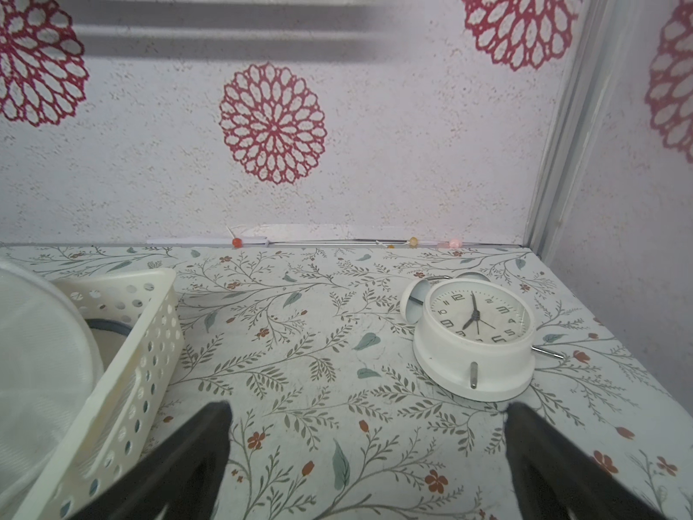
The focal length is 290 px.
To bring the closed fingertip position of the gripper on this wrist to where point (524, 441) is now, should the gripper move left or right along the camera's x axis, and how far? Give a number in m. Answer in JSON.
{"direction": "right", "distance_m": 0.046}

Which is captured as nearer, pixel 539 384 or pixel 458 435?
pixel 458 435

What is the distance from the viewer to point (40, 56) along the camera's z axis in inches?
17.39

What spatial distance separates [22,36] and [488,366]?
0.711 m

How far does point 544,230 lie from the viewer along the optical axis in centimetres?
46.3

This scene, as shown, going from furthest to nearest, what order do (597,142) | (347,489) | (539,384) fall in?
(597,142), (539,384), (347,489)

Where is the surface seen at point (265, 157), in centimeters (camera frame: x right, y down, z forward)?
(-13.6, -16.4, 50.1)

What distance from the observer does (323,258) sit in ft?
1.531

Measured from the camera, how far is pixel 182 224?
55.1 cm

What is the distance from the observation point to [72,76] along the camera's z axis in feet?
1.485

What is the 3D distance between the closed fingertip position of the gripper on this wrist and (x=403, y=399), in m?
0.182

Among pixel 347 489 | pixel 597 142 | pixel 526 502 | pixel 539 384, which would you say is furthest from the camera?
pixel 597 142

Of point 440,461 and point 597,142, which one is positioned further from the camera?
point 597,142

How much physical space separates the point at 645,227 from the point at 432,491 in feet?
1.136

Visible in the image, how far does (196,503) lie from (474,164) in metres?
0.514

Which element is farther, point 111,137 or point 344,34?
point 111,137

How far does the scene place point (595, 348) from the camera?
0.945 ft

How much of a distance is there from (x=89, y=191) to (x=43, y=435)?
445 millimetres

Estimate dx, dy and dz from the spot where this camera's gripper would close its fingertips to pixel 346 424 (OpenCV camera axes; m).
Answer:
(-0.006, 0.078, 0.148)

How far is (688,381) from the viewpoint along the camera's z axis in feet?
0.874

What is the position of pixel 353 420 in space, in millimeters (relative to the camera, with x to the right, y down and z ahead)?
(7, 125, 246)

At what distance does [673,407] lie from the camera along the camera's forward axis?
0.234m

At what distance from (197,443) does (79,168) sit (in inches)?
24.20

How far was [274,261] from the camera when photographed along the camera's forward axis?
18.18 inches

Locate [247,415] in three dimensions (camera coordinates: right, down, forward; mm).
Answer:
(-83, 123, 255)

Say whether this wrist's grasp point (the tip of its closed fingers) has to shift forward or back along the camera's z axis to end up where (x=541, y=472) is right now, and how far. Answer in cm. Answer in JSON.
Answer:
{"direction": "back", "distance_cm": 1.8}

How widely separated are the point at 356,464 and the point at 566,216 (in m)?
0.442
